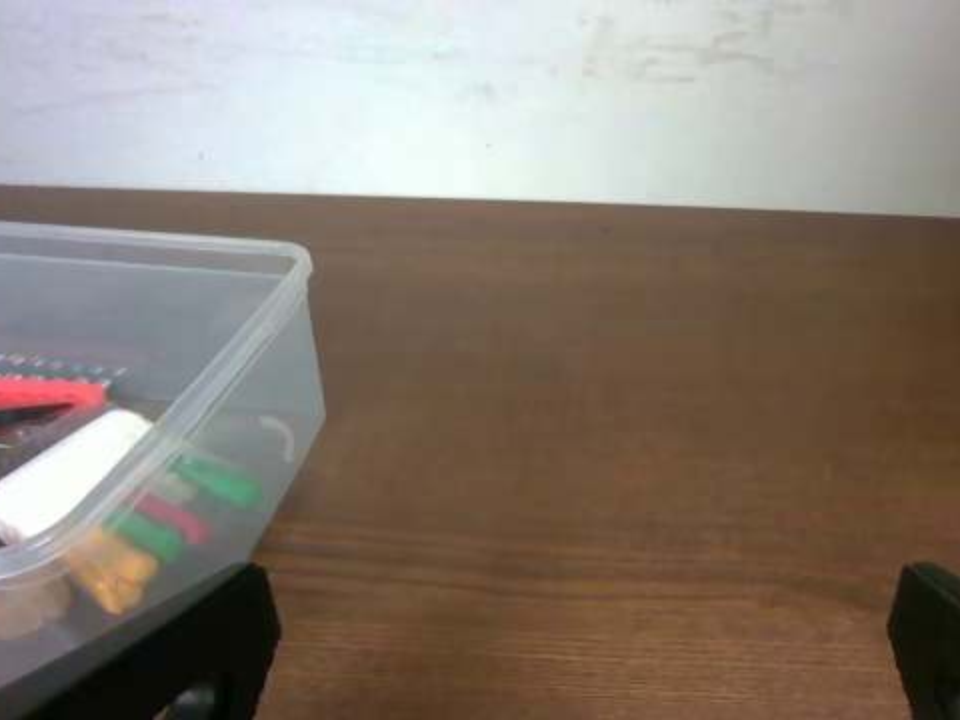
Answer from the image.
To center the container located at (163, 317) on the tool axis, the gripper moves 0.22 m left and 0.05 m down.
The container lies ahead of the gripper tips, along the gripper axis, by 0.24 m.
